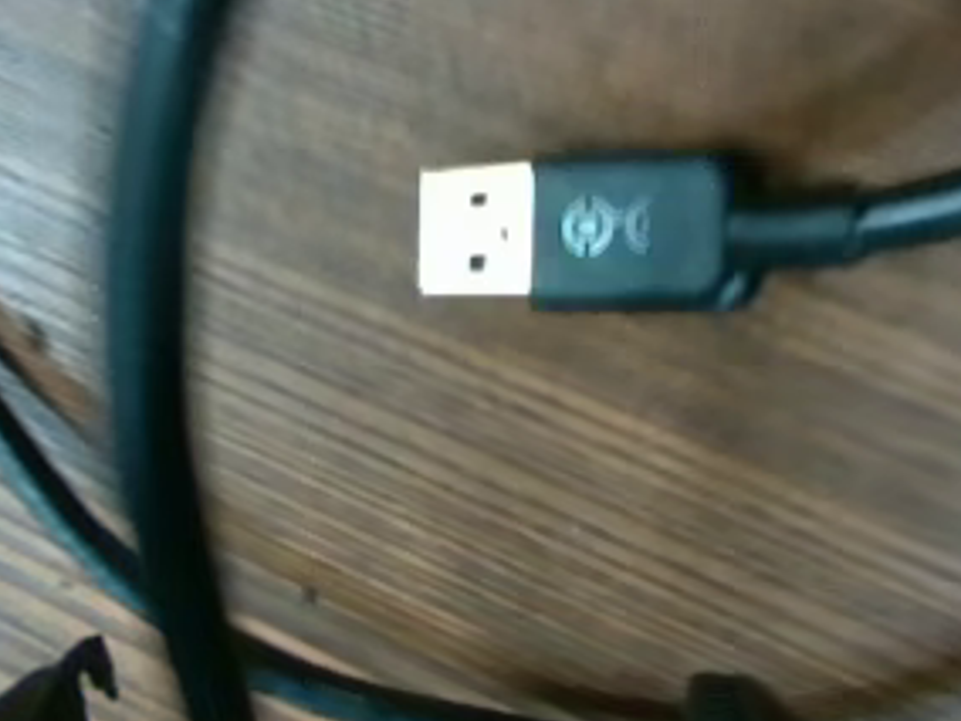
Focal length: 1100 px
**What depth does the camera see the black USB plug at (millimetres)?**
101mm

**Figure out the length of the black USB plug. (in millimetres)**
30mm

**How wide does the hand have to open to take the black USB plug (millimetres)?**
14mm

